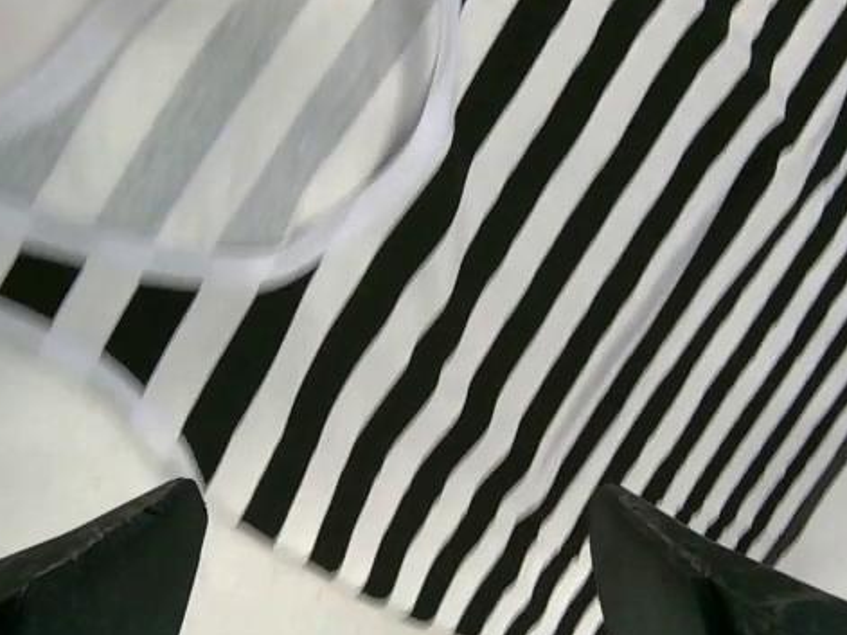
how much to nudge the hand left or right for the striped cloth seen at 677,241
No need to be exact.
=> right by 14 centimetres
If the hand keeps moving straight where it points, how far until the fingertips are level with the striped cloth seen at 677,241? No need to be exact.
=> approximately 22 centimetres
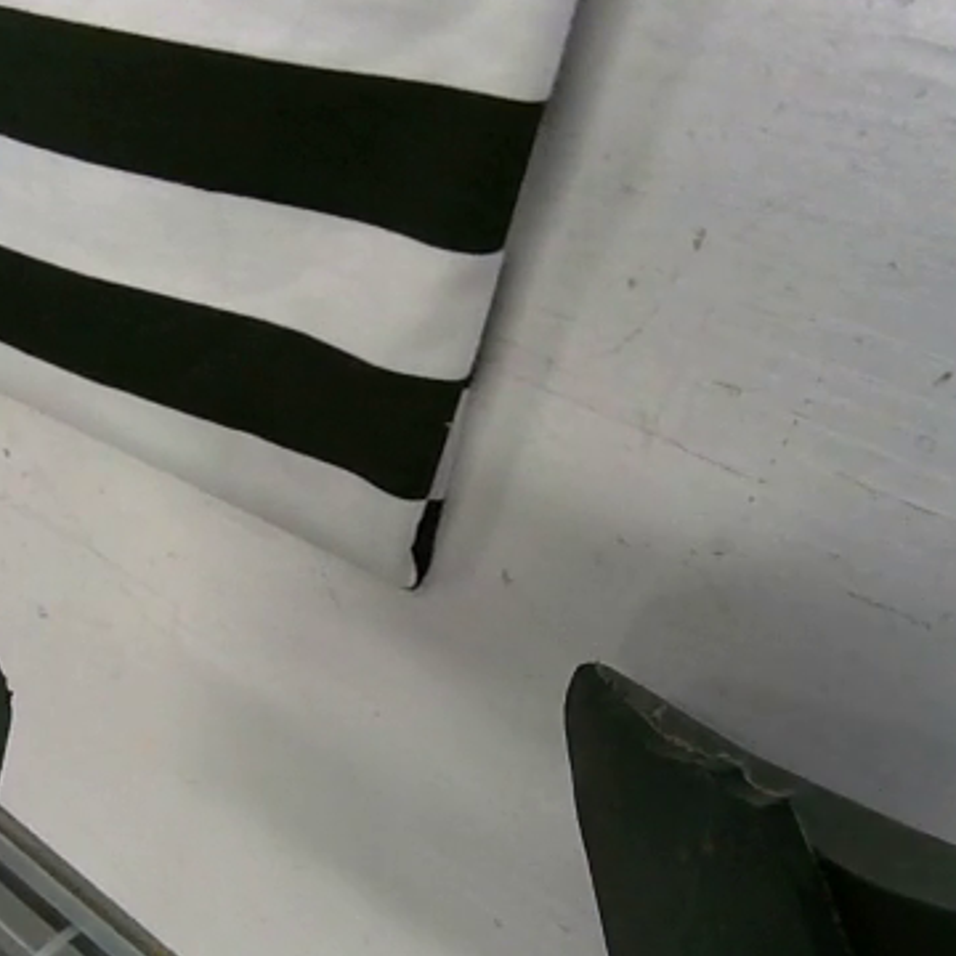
how much to nudge the hand left or right for the striped cloth seen at 176,179
No need to be exact.
=> left by 2 centimetres
If the hand keeps moving straight where it points, how far until the fingertips are level with the striped cloth seen at 176,179? No need to be exact.
=> approximately 7 centimetres
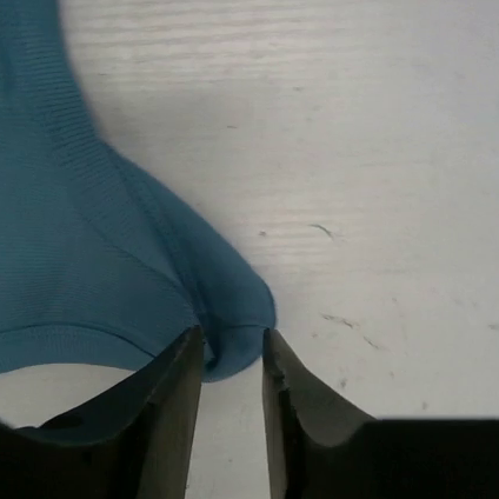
how much to nudge the hand left or right for the ribbed teal cloth seen at 30,247
No need to be exact.
=> left by 8 centimetres
If the hand keeps moving straight where it points, how far until the fingertips are level with the ribbed teal cloth seen at 30,247? No need to be exact.
=> approximately 4 centimetres
